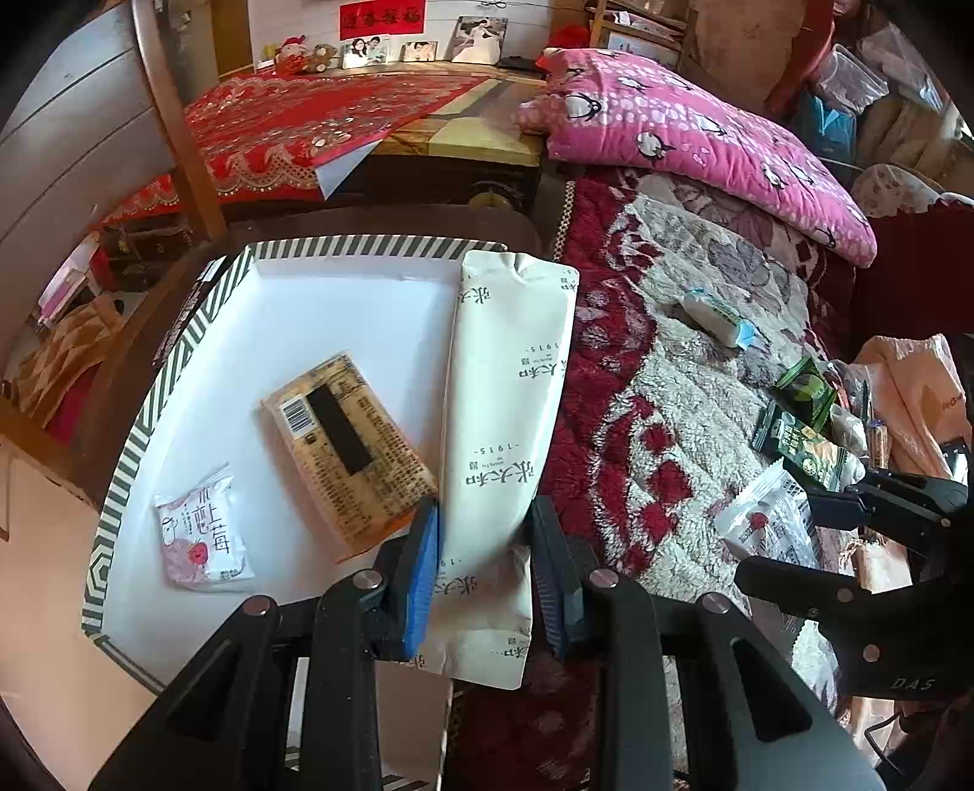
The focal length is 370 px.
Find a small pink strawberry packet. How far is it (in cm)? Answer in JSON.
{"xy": [201, 536], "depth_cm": 14.8}
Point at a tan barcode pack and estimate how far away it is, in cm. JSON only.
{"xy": [350, 443], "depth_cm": 18.2}
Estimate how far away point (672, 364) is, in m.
0.268
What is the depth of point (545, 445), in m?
0.120
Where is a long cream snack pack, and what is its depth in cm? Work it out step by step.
Location: (508, 401)
Edge pixels: (442, 461), (541, 475)
Size in pixels = √((541 - 442)² + (475 - 461)²) = 100 px
True size ≈ 3.2 cm
Distance = focal length · true size / size in pixels = 370 · 3.2 / 100 = 11.8 cm
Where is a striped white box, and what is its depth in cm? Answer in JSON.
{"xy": [164, 389], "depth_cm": 18.6}
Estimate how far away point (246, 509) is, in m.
0.179
